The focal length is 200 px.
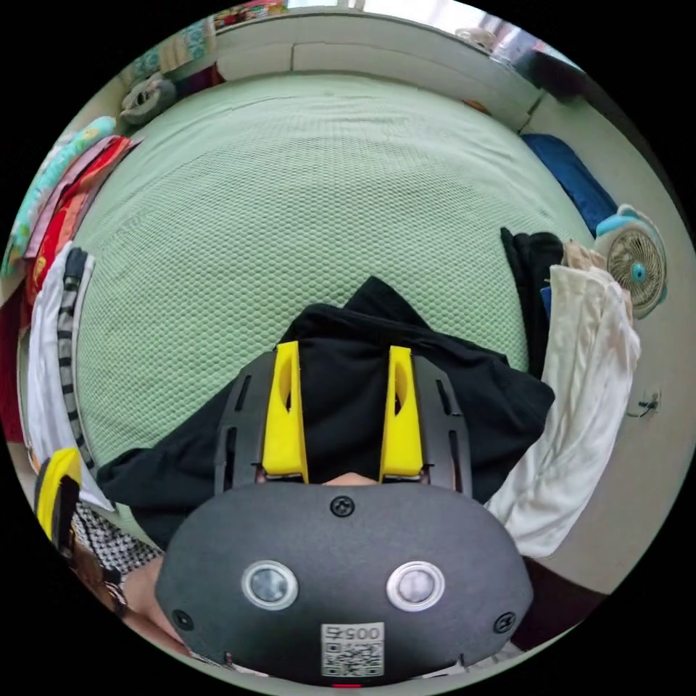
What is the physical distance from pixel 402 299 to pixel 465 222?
5.77 inches

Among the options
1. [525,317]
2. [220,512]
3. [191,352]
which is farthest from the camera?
[525,317]

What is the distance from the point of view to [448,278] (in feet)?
0.608

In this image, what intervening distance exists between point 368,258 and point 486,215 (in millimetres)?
205

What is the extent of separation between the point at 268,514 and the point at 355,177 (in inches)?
11.75

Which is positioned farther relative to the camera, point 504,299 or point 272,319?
point 504,299

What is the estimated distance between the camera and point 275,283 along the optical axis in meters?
0.165

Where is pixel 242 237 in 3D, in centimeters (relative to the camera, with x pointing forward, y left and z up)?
(16.5, 10.7, 11.4)

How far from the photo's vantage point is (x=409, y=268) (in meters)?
0.180

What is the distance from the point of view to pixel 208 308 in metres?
0.154

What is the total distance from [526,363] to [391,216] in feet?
0.744

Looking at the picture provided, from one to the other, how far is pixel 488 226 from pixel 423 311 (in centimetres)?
18.0

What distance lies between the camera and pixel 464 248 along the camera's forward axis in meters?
0.195

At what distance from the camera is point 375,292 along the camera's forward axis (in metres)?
0.188

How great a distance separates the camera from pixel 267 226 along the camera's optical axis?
0.169 meters

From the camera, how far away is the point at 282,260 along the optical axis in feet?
0.549

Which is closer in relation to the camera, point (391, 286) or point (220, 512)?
point (220, 512)

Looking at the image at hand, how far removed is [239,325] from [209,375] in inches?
2.01

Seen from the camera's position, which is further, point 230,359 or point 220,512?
point 230,359

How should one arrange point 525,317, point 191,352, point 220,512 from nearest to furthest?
point 220,512 → point 191,352 → point 525,317

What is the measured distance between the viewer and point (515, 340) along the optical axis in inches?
7.28

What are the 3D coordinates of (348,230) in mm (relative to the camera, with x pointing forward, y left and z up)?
(180, 2, 120)

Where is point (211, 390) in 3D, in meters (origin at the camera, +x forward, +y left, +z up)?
(0.148, 0.120, -0.032)
